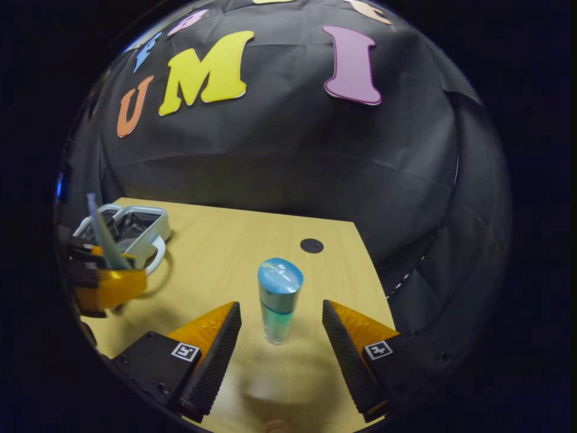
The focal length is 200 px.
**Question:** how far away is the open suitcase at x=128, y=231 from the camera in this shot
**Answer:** around 43.0cm

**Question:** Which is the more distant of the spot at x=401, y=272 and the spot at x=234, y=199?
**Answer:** the spot at x=401, y=272

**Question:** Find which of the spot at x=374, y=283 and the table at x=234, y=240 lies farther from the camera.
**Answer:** the table at x=234, y=240

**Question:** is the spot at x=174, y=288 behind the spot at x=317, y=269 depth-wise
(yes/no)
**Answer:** no

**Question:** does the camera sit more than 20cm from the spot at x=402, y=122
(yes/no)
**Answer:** yes

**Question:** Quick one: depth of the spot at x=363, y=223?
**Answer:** around 66.6cm

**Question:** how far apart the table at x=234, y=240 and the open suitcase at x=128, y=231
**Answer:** around 33.1cm

